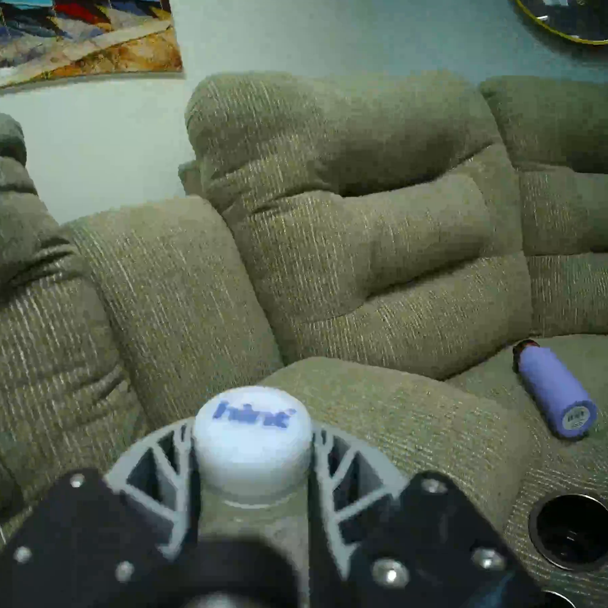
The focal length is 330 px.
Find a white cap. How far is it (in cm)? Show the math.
Position in the image: (252, 431)
Edge pixels: (252, 386), (252, 506)
Size in the image = 506 - 386 = 120 px
Physical size ~ 3.8 cm
Distance = focal length * physical size / size in the image = 330 * 3.8 / 120 = 10.4 cm
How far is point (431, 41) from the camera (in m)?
1.142
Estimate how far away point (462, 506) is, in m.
0.069
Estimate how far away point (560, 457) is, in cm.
38.9
